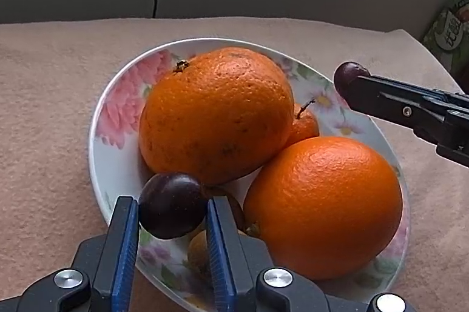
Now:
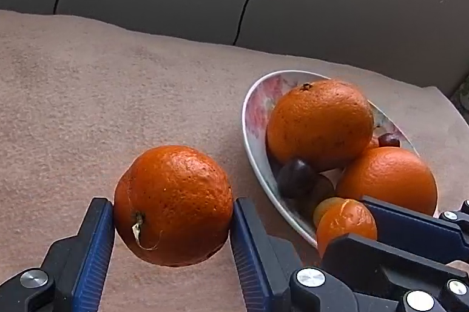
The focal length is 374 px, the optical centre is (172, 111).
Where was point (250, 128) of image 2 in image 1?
[107, 137]
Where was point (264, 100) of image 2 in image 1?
[140, 89]
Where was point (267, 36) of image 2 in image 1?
out of view
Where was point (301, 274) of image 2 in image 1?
on the gripper
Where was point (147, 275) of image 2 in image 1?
out of view
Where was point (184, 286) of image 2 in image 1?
out of view
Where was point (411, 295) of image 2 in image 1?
on the gripper
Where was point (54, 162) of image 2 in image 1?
out of view
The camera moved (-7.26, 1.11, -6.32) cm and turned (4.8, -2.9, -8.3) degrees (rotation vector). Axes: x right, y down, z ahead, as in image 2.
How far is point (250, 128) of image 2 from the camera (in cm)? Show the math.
Match in image 1: (107, 137)
Lens distortion: small
Without the rotation = (107, 137) rotated by (-4.8, 2.9, 8.3) degrees = (121, 160)
Shift in x = 121 − 250 = -129 px
Pixels from centre = 121 − 172 = -51 px
Depth = (focal length × move right − pixels from centre × move ahead) ÷ shift = (374 × (-7.26) − (-51) × (-6.32)) ÷ (-129) = (-2715.24 − 322.32) ÷ (-129) = -3037.56 ÷ (-129) = 23.5 cm
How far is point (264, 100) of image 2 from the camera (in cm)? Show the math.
Match in image 1: (140, 89)
Lens distortion: small
Without the rotation = (140, 89) rotated by (-4.8, 2.9, 8.3) degrees = (160, 117)
Shift in x = 160 − 264 = -104 px
Pixels from centre = 160 − 172 = -12 px
Depth = (focal length × move right − pixels from centre × move ahead) ÷ shift = (374 × (-7.26) − (-12) × (-6.32)) ÷ (-104) = (-2715.24 − 75.84) ÷ (-104) = -2791.08 ÷ (-104) = 26.8 cm
